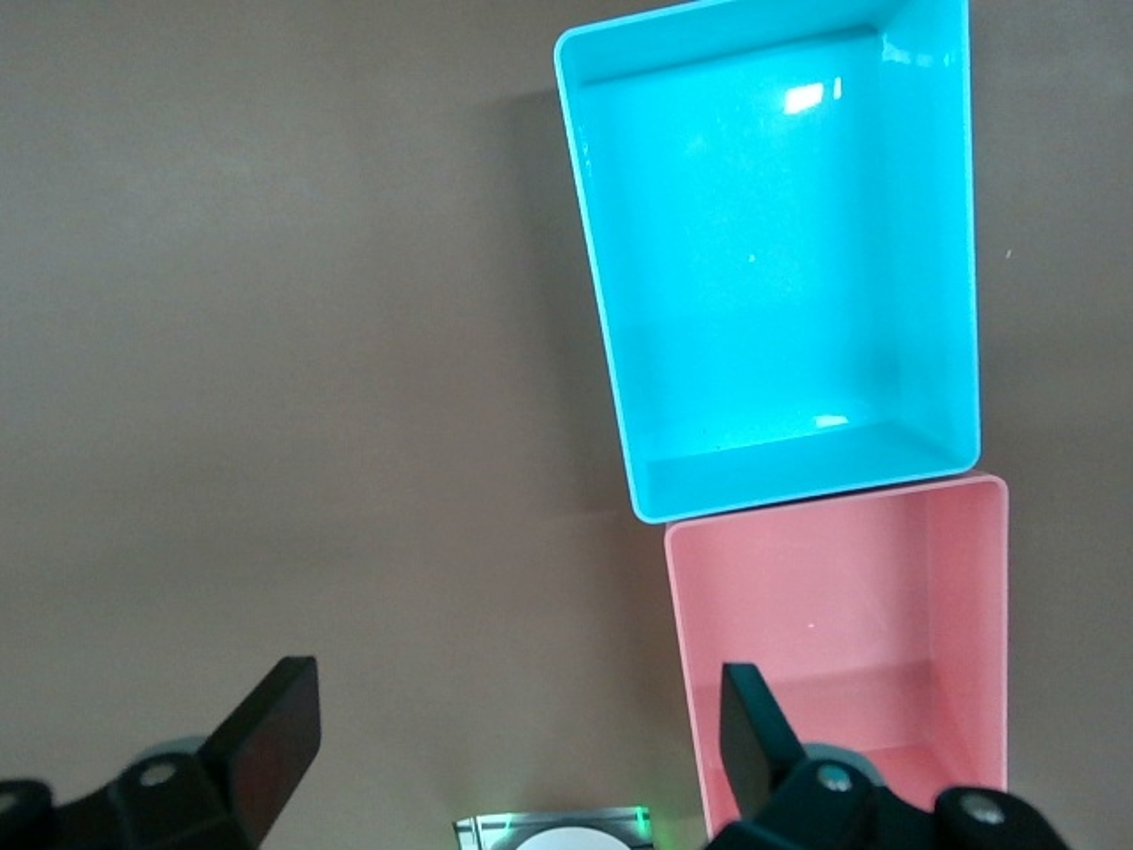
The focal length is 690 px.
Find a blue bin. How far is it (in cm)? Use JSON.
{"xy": [772, 149], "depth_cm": 51.0}
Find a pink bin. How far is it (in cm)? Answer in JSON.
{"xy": [863, 601], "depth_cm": 60.6}
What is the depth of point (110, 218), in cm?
53.6
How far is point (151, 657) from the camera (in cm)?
64.2
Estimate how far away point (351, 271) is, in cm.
54.2
